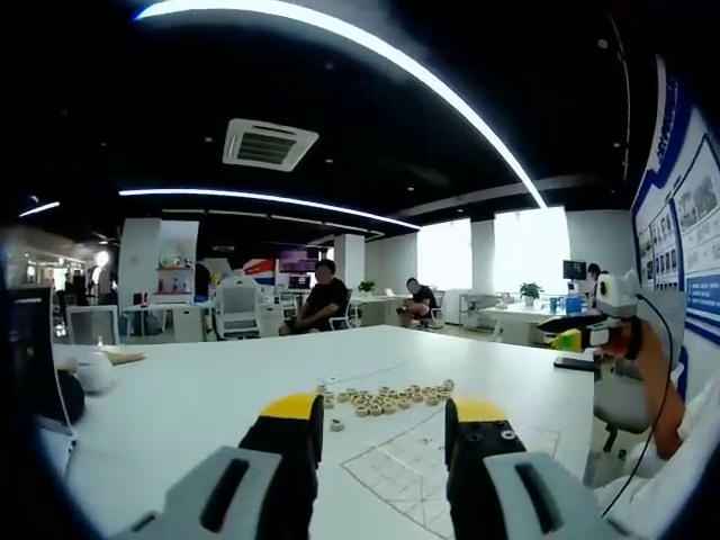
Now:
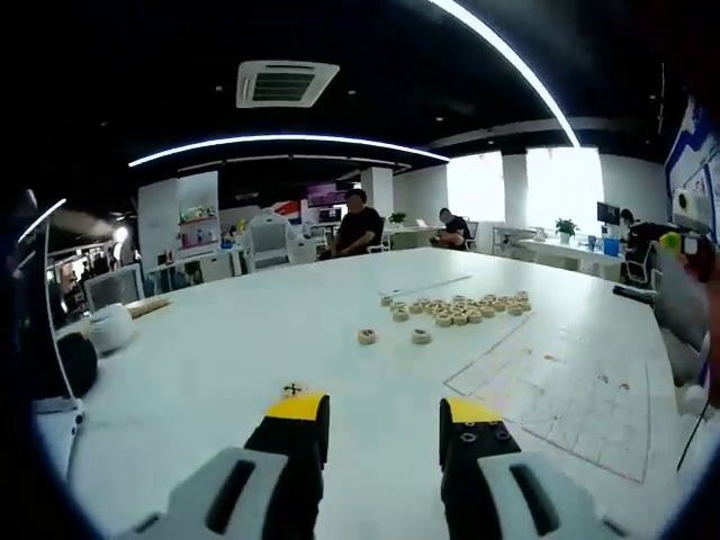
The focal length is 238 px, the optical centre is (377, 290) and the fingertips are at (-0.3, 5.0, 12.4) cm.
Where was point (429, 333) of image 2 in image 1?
[343, 423]
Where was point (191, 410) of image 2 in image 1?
[164, 452]
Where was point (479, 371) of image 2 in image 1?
[373, 457]
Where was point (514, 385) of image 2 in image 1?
[398, 470]
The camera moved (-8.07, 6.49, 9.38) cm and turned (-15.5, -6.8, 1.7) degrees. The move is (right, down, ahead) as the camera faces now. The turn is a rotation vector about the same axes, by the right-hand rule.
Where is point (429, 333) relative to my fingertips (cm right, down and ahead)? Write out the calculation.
Same point in image 1: (343, 423)
Lens distortion: too large to triangulate
Depth by eye: about 32.4 cm
Right of the camera: about 7.3 cm
Down from the camera: about 6.0 cm
From the fingertips = (right, down, depth) - fingertips = (7.3, 6.0, 32.4) - (-0.3, 5.0, 12.4) = (7.6, 1.0, 20.0) cm
Between the fingers? no
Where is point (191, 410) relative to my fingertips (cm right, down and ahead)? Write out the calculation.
Same point in image 1: (164, 452)
Lens distortion: too large to triangulate
Depth by eye: about 17.3 cm
Right of the camera: about -20.0 cm
Down from the camera: about 12.9 cm
From the fingertips = (right, down, depth) - fingertips = (-20.0, 12.9, 17.3) - (-0.3, 5.0, 12.4) = (-19.7, 7.9, 4.9) cm
Between the fingers? no
